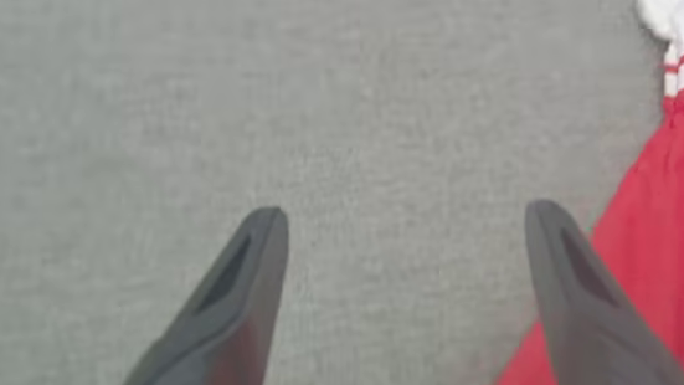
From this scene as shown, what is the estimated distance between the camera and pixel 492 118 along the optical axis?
247 mm

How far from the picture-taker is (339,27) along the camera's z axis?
28.3cm

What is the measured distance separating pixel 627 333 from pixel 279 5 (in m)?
0.256

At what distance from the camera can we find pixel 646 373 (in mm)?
66

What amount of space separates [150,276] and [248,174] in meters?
0.051

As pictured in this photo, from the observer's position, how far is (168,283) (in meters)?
0.222

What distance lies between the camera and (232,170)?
244 mm

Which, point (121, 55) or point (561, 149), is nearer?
point (561, 149)

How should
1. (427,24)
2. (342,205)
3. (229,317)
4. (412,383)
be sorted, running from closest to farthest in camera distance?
1. (229,317)
2. (412,383)
3. (342,205)
4. (427,24)

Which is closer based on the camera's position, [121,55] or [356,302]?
[356,302]

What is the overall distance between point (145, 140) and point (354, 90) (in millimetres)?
86

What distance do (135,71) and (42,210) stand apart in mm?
72

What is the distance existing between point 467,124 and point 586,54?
7.0 centimetres

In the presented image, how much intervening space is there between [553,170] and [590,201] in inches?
0.75

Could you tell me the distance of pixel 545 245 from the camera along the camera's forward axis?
0.091 meters

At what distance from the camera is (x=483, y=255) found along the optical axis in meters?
0.216

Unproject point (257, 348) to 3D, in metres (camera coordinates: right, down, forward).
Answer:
(-0.012, 0.022, 0.088)

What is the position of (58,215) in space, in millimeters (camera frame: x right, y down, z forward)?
(-103, 8, 241)

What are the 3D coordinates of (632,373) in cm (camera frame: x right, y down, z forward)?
(3.4, 2.1, 6.7)

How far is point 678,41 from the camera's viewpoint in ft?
0.805

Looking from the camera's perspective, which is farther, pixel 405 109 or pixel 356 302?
pixel 405 109

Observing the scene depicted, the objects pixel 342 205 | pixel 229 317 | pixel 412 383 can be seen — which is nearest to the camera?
pixel 229 317

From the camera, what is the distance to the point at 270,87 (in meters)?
0.266
